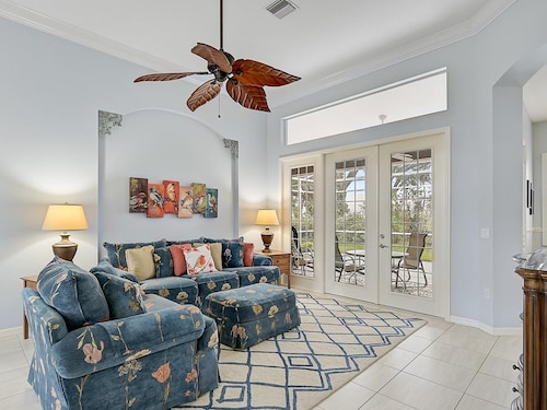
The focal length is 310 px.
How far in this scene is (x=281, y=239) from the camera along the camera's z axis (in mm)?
5910

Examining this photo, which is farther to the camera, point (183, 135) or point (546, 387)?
point (183, 135)

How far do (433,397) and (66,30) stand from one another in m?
5.11

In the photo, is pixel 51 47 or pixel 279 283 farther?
pixel 279 283

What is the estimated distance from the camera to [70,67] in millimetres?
3730

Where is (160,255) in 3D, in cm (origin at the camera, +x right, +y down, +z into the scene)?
(-147, 65, 398)

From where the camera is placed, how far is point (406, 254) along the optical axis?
4.33 metres

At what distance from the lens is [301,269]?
5.57m

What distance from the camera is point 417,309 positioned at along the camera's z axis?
4.18m

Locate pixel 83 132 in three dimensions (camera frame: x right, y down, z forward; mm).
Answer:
(-2358, -890, 3819)

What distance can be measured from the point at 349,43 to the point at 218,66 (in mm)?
2480

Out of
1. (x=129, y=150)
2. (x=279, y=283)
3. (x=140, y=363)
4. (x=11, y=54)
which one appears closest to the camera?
(x=140, y=363)

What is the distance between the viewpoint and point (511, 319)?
342 cm

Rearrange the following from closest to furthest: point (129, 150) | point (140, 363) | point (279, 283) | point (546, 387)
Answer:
point (546, 387) < point (140, 363) < point (129, 150) < point (279, 283)

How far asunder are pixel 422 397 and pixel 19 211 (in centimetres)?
420

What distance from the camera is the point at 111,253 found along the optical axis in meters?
3.74

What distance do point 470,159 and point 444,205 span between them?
60 cm

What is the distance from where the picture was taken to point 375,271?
4.60 meters

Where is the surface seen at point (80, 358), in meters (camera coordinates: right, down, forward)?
(-1.01, 0.80, 1.57)

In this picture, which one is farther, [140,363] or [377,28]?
[377,28]

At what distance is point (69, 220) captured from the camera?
3308 millimetres

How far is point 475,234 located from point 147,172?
4.27 m

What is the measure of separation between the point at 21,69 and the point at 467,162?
5147 mm
